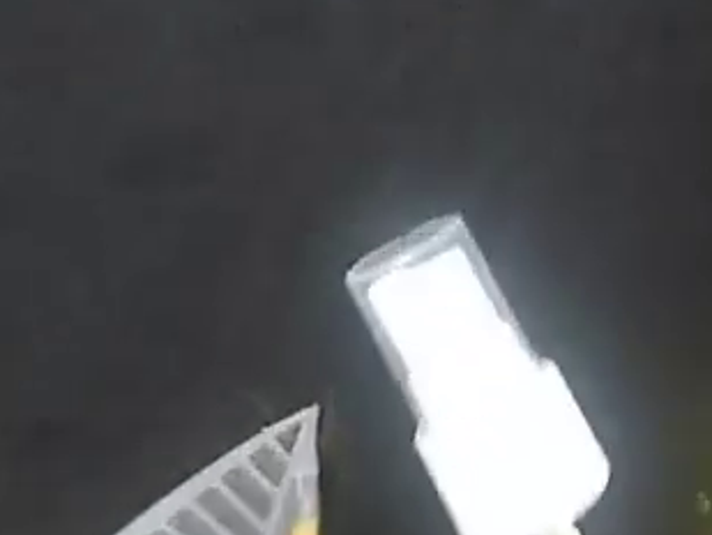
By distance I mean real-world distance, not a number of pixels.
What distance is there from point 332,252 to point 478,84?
0.03 metres

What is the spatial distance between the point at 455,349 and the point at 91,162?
0.173ft

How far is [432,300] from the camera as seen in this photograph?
0.14m

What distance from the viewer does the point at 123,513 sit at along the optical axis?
0.14m

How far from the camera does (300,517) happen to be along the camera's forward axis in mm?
116

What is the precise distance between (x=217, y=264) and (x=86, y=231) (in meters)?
0.02

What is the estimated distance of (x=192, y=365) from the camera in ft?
0.47

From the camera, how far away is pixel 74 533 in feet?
0.47

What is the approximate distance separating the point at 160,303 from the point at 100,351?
0.01 meters

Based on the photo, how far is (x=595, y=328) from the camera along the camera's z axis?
14.6 cm

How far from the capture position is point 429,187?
141 millimetres

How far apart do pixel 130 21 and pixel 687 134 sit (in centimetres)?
7.6

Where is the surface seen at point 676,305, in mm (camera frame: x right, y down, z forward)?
(46, 5, 146)

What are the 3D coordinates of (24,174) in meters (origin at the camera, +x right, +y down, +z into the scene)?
(-0.042, -0.012, 0.139)

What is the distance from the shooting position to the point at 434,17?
0.458 ft

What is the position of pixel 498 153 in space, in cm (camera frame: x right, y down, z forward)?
(1.9, -1.6, 14.1)

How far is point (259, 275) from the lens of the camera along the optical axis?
5.56 inches
